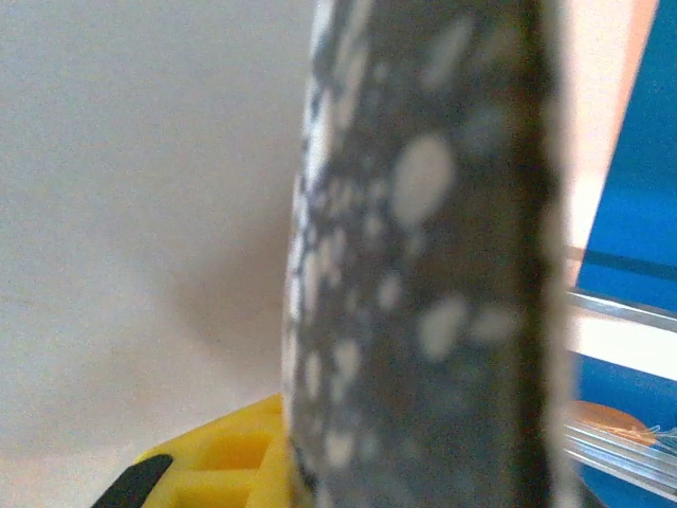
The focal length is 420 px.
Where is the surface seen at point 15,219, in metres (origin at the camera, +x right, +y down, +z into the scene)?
(-0.069, -0.007, 0.088)

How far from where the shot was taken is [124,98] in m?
0.102

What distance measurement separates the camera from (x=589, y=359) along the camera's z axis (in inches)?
25.47

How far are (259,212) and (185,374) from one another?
6.3cm

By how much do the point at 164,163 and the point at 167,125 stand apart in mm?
10

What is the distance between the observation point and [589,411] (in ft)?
2.415

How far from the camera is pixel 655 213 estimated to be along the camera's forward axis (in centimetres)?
42.6

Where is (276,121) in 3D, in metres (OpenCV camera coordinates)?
(-0.023, -0.049, 0.153)

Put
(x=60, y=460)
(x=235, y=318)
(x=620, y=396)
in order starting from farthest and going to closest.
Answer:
(x=620, y=396) > (x=235, y=318) > (x=60, y=460)

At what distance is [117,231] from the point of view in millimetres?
108

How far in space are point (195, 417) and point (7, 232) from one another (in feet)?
0.298

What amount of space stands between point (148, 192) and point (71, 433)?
67 mm

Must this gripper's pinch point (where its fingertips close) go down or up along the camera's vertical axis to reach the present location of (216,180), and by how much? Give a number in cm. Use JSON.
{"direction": "up", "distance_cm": 5.8}

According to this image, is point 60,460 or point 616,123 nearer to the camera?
point 60,460

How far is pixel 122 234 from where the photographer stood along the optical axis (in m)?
0.109

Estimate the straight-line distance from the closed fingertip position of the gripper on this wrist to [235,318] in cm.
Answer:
7.6

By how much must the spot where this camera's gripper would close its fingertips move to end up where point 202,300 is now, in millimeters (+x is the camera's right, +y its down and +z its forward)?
(-48, -19, 47)

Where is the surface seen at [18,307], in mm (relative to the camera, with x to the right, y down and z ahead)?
(-71, 12, 92)

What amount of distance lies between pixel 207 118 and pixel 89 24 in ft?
0.127

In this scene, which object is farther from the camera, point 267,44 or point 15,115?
point 267,44

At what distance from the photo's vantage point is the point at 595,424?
2.476 ft

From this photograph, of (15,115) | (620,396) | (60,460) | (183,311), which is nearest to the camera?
(15,115)

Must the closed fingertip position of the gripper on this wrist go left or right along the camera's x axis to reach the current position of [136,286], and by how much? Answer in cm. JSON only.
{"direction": "left", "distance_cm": 5.9}

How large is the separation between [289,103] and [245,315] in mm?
83

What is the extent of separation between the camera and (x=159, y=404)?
133 mm

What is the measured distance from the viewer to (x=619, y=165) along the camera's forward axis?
16.05 inches

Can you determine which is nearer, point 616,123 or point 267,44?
point 267,44
